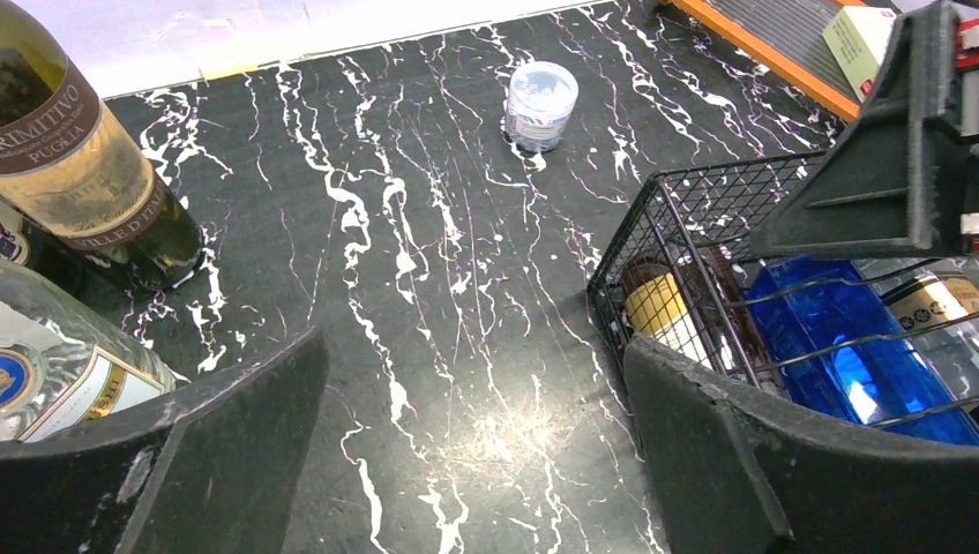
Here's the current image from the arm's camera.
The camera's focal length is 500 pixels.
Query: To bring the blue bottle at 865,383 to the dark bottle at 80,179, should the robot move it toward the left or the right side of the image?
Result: Left
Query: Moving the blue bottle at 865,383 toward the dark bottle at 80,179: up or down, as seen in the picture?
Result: Up
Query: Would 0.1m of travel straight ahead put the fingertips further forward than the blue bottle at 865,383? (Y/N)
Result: Y
